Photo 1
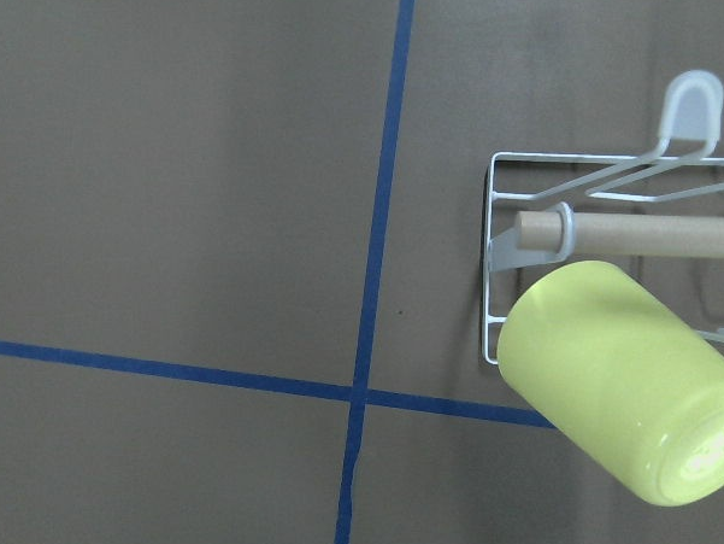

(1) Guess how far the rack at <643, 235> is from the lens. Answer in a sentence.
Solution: I'd estimate 18.5 cm.
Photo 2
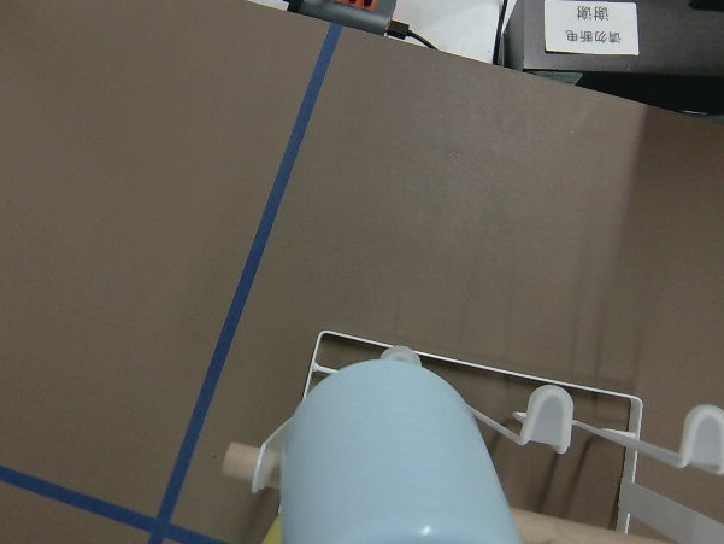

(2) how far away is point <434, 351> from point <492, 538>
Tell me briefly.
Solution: Looks like 28.4 cm.
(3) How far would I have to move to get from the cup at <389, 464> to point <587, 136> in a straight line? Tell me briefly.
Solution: Close to 37.3 cm.
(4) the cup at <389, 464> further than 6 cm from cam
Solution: Yes.
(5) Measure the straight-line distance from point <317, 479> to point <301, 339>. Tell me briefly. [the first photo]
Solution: Approximately 9.2 cm.
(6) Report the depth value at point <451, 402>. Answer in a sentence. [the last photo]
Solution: It's roughly 16.5 cm from the lens.
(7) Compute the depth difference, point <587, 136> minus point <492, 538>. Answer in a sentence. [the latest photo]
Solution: Point <587, 136> sits 30.9 cm further back.
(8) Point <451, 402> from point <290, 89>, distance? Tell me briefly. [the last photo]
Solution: Around 33.8 cm.
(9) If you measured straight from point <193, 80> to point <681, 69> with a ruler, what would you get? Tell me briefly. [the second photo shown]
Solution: Looks like 40.7 cm.
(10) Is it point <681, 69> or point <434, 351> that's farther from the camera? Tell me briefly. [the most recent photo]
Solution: point <681, 69>
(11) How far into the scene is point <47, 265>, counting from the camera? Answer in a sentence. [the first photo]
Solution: It's roughly 38.6 cm from the lens.
